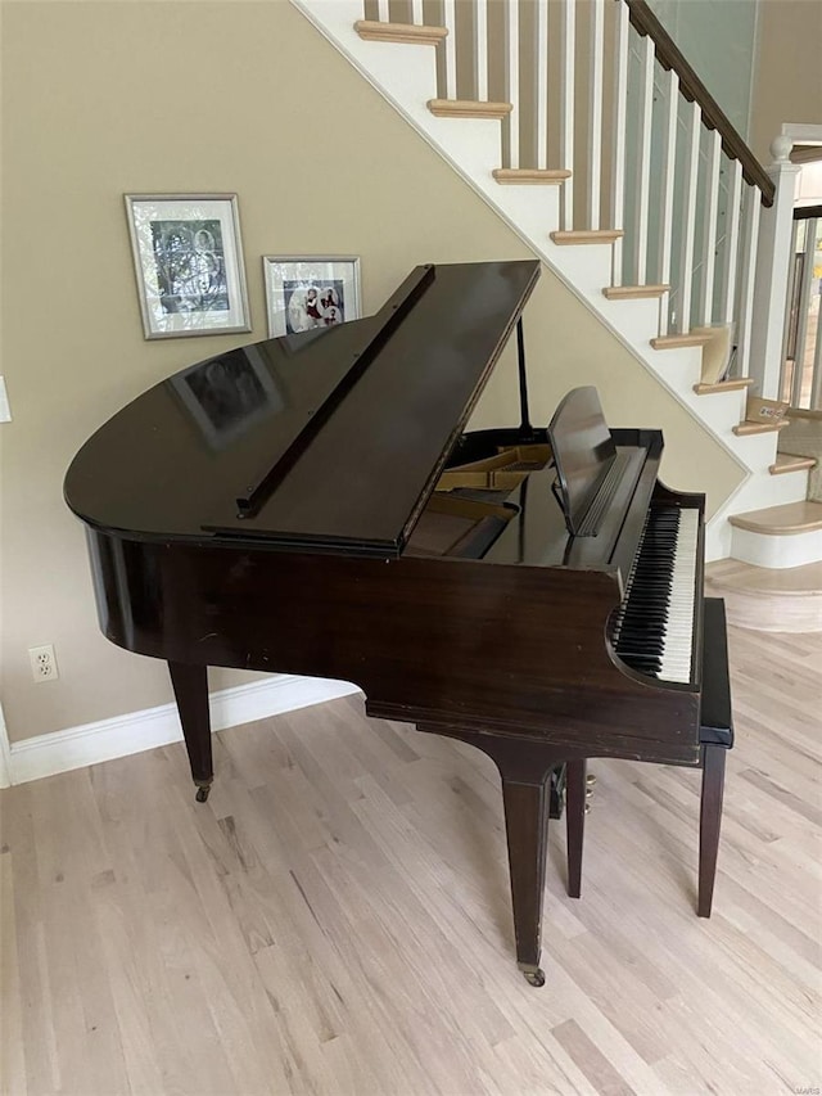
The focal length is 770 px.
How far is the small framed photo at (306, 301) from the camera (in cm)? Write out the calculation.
Edges: (265, 296), (361, 296)
True span ≈ 29.9 cm
Span in pixels = 361 - 265 = 96 px
Distance = focal length × true span / span in pixels = 770 × 29.9 / 96 = 239.8 cm
